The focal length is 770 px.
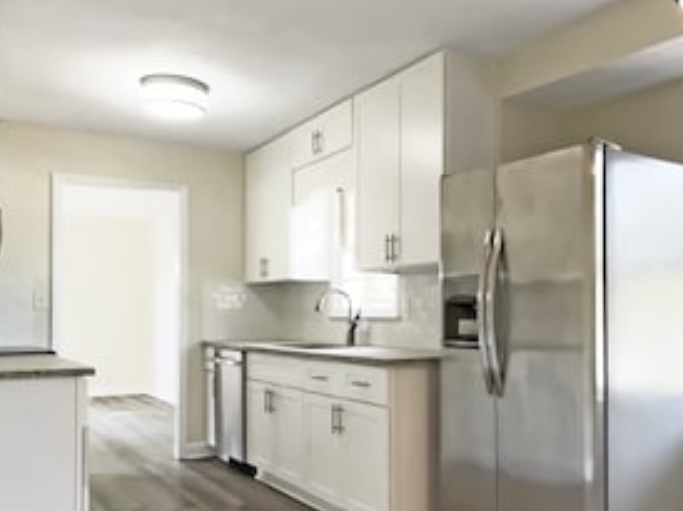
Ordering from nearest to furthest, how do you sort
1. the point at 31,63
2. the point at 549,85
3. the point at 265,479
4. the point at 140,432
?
the point at 549,85 < the point at 31,63 < the point at 265,479 < the point at 140,432

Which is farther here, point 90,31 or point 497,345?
point 90,31

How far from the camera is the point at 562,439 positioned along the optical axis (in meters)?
2.97

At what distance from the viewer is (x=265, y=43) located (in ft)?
12.8

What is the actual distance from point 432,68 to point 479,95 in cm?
29

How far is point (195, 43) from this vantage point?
3965mm

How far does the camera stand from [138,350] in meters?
10.6

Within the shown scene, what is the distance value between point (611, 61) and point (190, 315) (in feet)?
13.5

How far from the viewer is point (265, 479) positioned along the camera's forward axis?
5.23 m

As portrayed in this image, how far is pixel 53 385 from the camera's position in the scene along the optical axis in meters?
3.25

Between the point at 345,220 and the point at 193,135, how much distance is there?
1722 millimetres

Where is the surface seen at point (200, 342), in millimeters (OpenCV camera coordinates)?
(-1065, 673, 6357)

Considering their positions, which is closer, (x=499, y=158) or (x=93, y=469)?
(x=499, y=158)

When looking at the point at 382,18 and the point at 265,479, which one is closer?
the point at 382,18

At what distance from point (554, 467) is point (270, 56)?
249 centimetres

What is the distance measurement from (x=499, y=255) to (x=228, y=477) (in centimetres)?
300

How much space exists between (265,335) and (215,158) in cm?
153

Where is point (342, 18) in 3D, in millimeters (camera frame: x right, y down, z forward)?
(20, -1096, 3532)

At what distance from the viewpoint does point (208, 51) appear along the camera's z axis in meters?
4.07

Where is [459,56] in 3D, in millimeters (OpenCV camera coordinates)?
(628, -1043, 3918)

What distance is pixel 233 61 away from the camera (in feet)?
13.8

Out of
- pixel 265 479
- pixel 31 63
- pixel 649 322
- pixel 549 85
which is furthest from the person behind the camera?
pixel 265 479

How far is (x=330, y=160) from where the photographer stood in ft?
16.8
